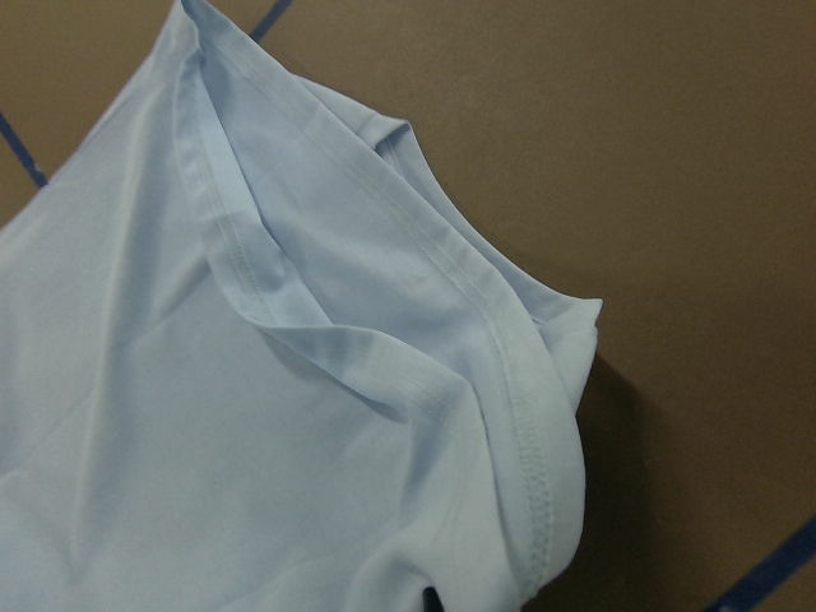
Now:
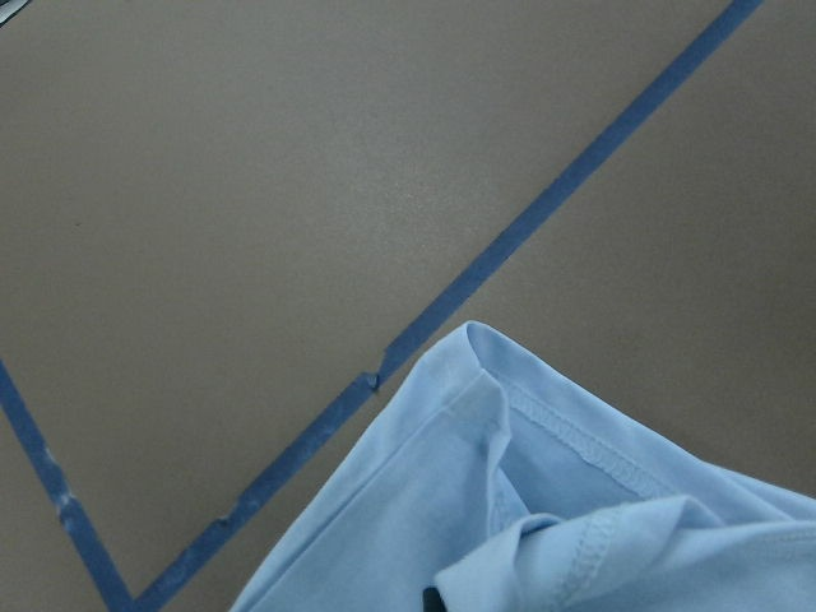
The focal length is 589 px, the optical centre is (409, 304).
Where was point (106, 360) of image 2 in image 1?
[62, 109]
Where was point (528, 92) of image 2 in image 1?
out of view
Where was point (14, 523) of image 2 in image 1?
[21, 203]
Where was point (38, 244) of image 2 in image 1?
[19, 43]
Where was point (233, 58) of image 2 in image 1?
out of view
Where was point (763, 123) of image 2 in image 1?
out of view
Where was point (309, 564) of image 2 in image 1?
[156, 190]
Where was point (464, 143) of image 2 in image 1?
out of view
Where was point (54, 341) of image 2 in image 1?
[33, 102]
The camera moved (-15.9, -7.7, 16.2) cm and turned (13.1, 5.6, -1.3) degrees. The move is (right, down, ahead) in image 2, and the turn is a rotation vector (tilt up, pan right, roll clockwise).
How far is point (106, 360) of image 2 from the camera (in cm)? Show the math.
In image 1: (62, 109)
Lens distortion: small
Corrected for the turn = (62, 109) rotated by (-13.1, -5.6, 1.3) degrees = (3, 234)
Disparity in y = 234 − 360 = -126 px
Pixels from centre = 234 − 304 = -70 px
Depth = (focal length × move down − pixels from centre × move ahead) / disparity = (589 × (-7.7) − (-70) × 16.2) / (-126) = (-4535.3 − (-1134)) / (-126) = -3401.3 / (-126) = 27.0 cm
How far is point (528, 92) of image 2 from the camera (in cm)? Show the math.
In image 1: out of view, so can't triangulate
Estimated depth ≈ 26.9 cm
